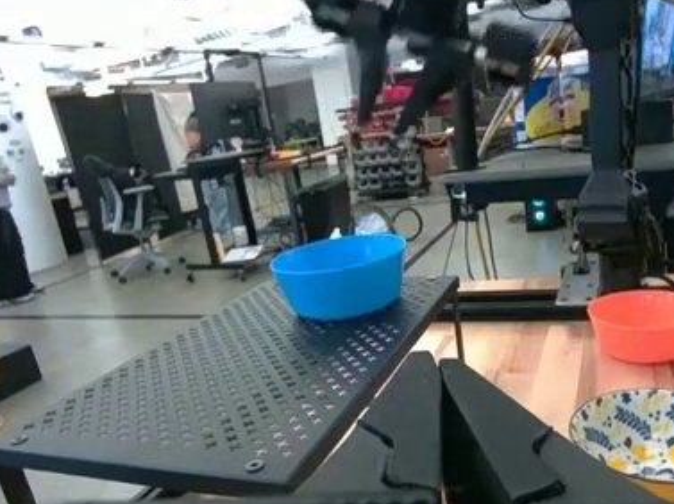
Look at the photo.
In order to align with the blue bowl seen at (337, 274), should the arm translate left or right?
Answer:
left
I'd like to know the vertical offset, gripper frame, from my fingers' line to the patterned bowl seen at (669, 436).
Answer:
182 mm down
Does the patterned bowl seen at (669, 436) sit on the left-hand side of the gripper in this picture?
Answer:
no
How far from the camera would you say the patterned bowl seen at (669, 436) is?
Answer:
approximately 397 mm
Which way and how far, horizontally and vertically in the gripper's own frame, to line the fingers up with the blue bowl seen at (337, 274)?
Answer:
53 mm left / 92 mm down
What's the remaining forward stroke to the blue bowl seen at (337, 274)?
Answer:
approximately 321 mm
